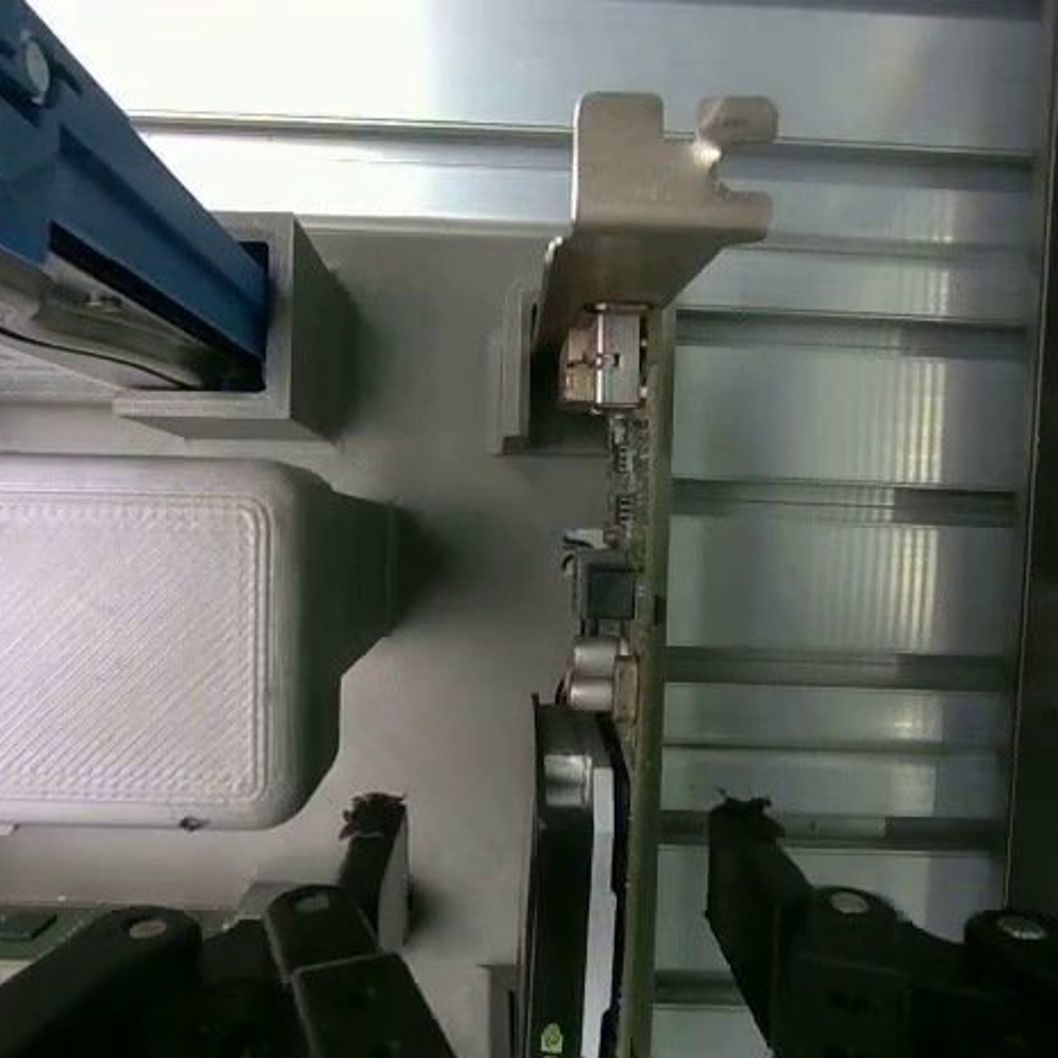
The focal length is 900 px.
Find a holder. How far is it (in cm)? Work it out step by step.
Location: (114, 640)
Edge pixels: (168, 828), (177, 457)
Span in the image = √((177 − 168)² + (828 − 457)²) = 371 px
Real span ≈ 2.8 cm
Depth = focal length × real span / span in the image = 900 × 2.8 / 371 = 6.8 cm
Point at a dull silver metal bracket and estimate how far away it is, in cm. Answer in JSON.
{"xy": [658, 185], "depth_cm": 8.5}
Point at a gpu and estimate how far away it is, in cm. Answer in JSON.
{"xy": [631, 660], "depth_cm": 12.9}
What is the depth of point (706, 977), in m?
0.216
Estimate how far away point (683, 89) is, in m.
0.206
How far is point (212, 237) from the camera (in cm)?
13.6
